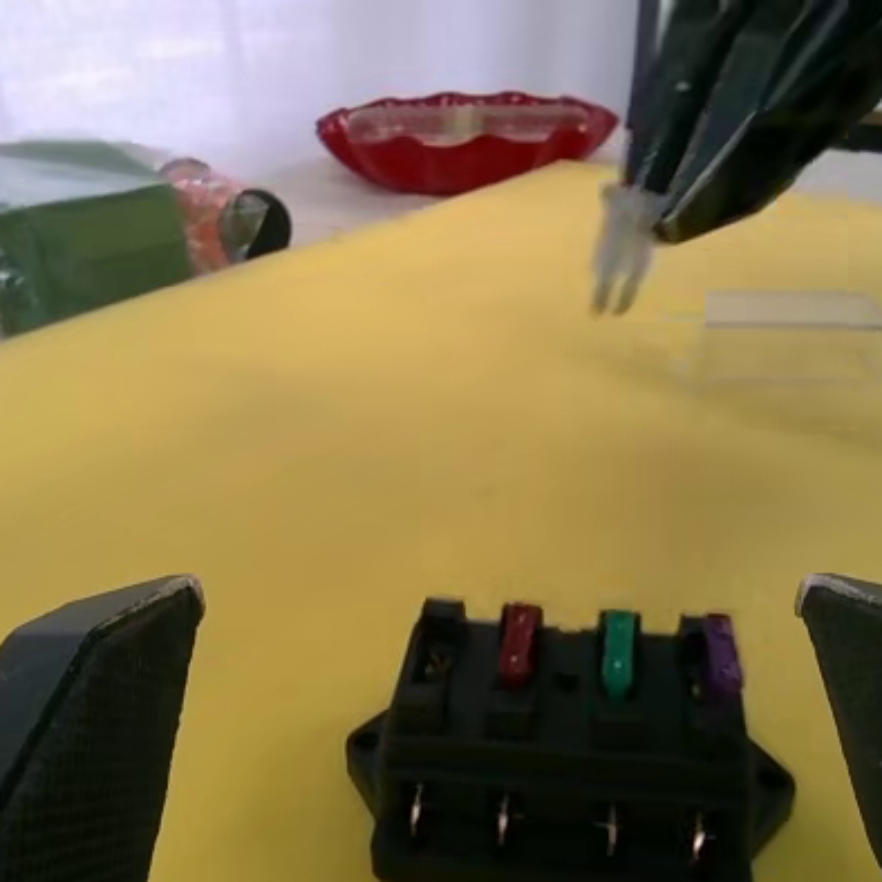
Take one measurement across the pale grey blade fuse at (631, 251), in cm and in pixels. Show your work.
Real span: about 1.0 cm
Edge pixels: (595, 245), (652, 255)
Apparent span = sqrt((652 - 595)^2 + (255 - 245)^2) = 58 px
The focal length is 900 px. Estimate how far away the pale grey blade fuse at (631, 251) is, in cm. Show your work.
Depth = focal length * real span / apparent span = 900 * 1.0 / 58 = 15.5 cm
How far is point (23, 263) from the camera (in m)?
0.441
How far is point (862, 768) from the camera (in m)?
0.090
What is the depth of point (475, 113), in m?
0.729
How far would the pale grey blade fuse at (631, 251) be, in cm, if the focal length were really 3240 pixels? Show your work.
Depth = focal length * real span / apparent span = 3240 * 1.0 / 58 = 55.9 cm
